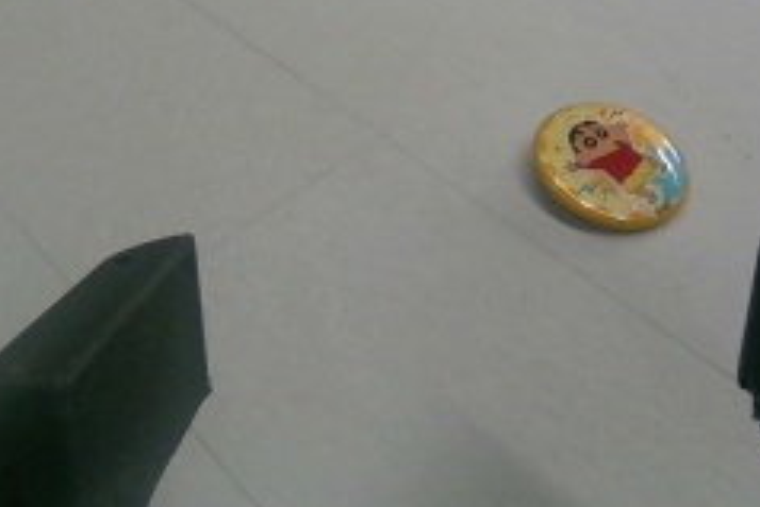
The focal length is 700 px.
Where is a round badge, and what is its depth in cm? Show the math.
Location: (608, 161)
Endpoints: (554, 112), (663, 220)
Apparent size = sqrt((663 - 554)**2 + (220 - 112)**2) = 153 px
Real size ~ 4.4 cm
Depth = focal length * real size / apparent size = 700 * 4.4 / 153 = 20.1 cm
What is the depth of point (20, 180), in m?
0.192
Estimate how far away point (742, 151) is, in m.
0.207
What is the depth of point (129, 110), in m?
0.212
